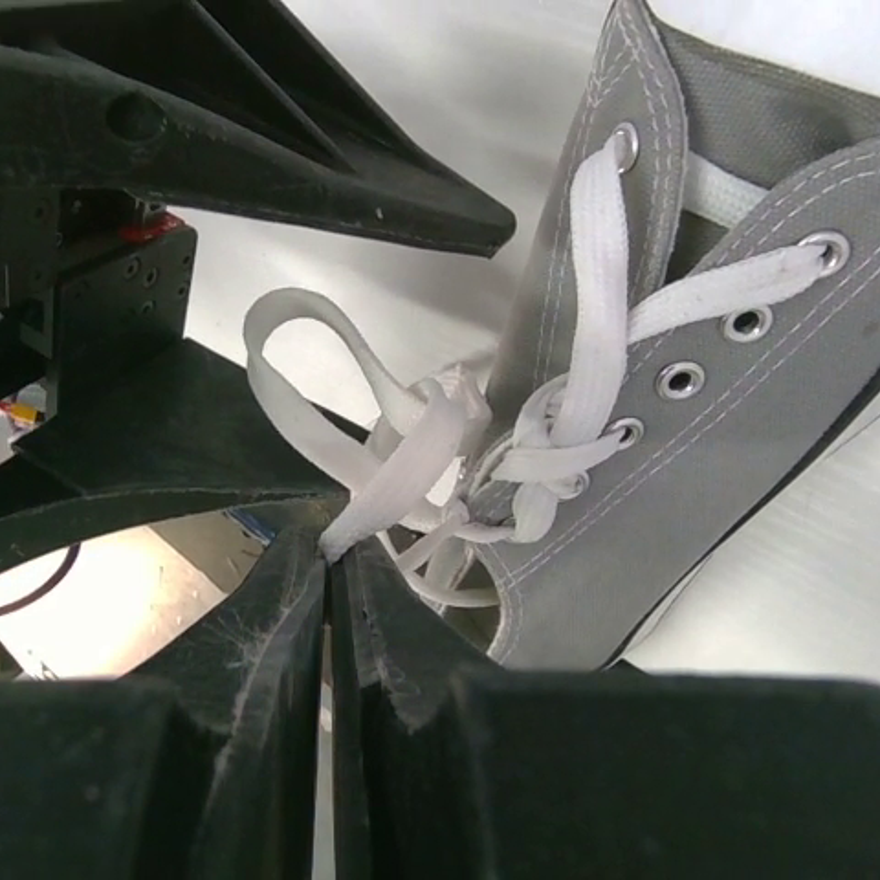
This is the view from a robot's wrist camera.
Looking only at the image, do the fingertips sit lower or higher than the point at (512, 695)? higher
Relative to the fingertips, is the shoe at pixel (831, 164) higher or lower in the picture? higher
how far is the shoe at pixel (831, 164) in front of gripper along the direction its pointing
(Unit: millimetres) 36 mm
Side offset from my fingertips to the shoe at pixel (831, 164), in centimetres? 8 cm right
